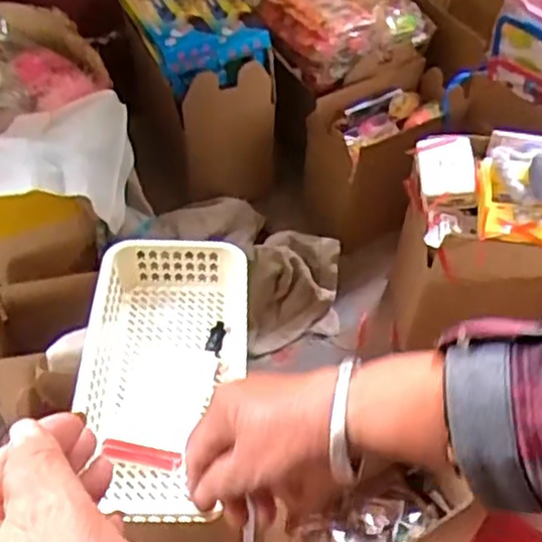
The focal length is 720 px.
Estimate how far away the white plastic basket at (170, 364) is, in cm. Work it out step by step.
Endpoints: (190, 240), (137, 523)
Physical size ~ 24.6 cm
Size in the image = sqrt((190 - 137)**2 + (523 - 240)**2) = 288 px
Depth = focal length * physical size / size in the image = 720 * 24.6 / 288 = 61.5 cm
